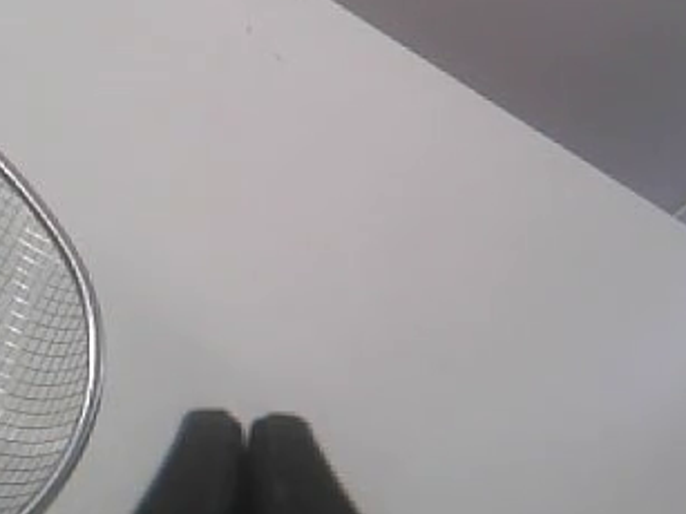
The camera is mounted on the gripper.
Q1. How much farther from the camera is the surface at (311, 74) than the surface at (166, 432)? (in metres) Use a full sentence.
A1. The depth of the surface at (311, 74) minus the depth of the surface at (166, 432) comes out to 0.168 metres.

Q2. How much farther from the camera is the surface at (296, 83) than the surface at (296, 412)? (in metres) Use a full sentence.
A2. The depth of the surface at (296, 83) minus the depth of the surface at (296, 412) comes out to 0.124 metres.

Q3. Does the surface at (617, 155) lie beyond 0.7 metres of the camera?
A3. Yes

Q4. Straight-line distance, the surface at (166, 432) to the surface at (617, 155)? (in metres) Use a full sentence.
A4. A string stretched from the surface at (166, 432) to the surface at (617, 155) would measure 0.894 metres.

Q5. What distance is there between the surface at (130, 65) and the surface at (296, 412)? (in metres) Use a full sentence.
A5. The surface at (296, 412) lies at a distance from the surface at (130, 65) of about 0.220 metres.

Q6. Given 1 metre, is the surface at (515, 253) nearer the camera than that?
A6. Yes

